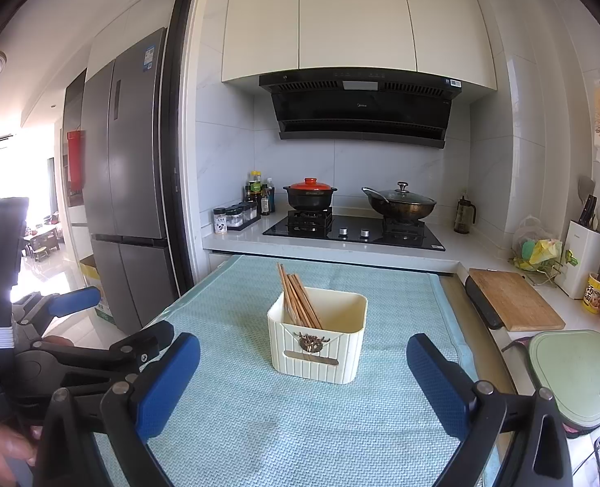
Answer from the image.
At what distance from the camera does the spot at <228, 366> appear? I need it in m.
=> 0.443
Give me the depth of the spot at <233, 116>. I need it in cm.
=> 115.4
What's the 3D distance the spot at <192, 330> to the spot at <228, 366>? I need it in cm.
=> 15.5
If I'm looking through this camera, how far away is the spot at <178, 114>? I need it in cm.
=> 81.0
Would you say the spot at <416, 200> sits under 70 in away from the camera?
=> Yes.
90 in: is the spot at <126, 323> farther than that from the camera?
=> No.
